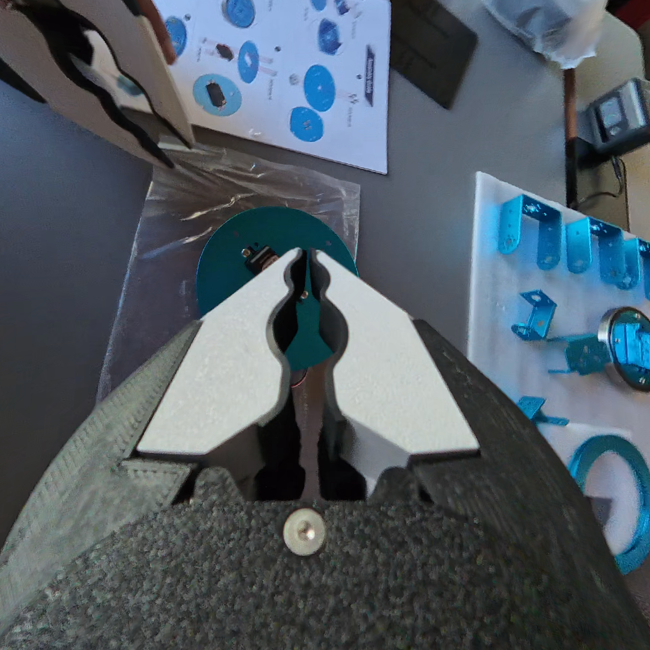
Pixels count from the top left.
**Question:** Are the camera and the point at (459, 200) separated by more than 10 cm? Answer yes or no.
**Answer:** Yes

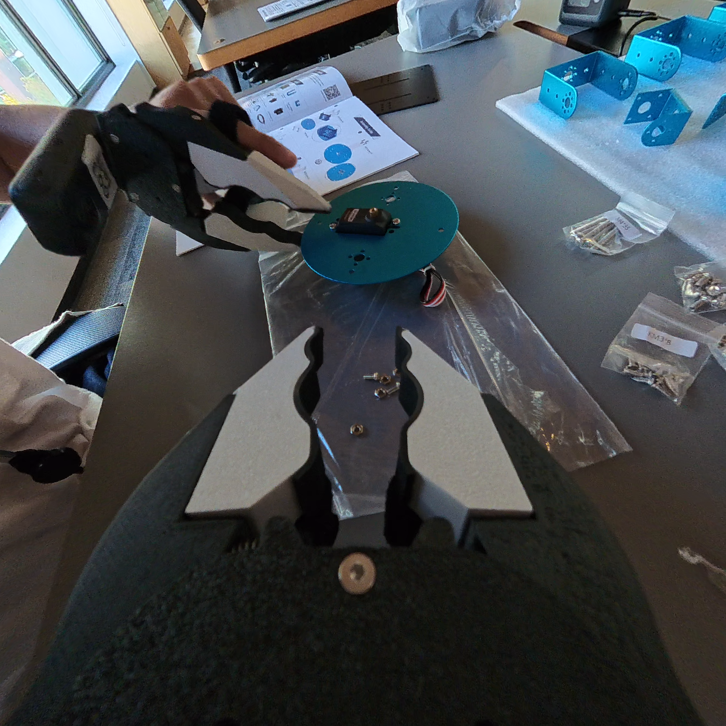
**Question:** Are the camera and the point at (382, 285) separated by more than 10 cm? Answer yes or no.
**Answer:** Yes

